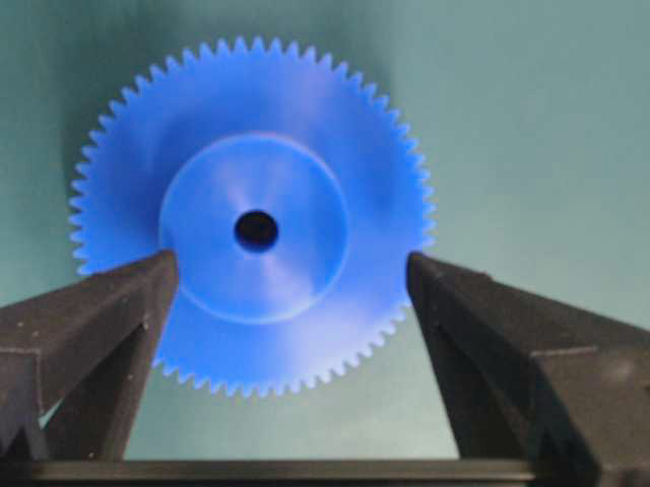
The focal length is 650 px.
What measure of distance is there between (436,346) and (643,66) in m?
0.108

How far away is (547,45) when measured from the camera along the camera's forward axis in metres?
0.184

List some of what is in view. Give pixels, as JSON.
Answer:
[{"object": "small blue plastic toothed gear", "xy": [255, 213]}]

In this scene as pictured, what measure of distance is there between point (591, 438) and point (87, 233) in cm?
12.7

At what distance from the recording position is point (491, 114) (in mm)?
186

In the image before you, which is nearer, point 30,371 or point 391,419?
point 30,371

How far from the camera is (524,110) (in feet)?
0.614

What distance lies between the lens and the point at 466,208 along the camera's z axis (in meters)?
0.189

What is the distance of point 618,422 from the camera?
87 millimetres

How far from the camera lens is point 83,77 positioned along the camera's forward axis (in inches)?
7.11

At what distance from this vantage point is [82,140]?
18.4 cm

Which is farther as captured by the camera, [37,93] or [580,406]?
[37,93]

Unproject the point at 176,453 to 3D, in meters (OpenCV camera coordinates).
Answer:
(-0.044, 0.069, 0.209)

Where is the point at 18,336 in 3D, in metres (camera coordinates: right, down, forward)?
(-0.048, 0.016, 0.105)

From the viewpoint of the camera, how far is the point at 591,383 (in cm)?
8.9

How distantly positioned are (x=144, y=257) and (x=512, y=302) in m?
0.092

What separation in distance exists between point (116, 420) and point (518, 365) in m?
0.079

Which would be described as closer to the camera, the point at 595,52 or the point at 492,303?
the point at 492,303
